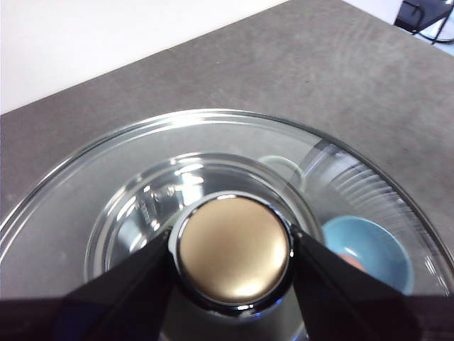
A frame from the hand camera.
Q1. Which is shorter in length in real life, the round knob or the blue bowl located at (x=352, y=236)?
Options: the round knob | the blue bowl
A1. the round knob

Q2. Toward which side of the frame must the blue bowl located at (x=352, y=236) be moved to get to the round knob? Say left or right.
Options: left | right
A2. left

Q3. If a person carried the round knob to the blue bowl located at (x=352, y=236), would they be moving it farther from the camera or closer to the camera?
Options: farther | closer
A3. farther

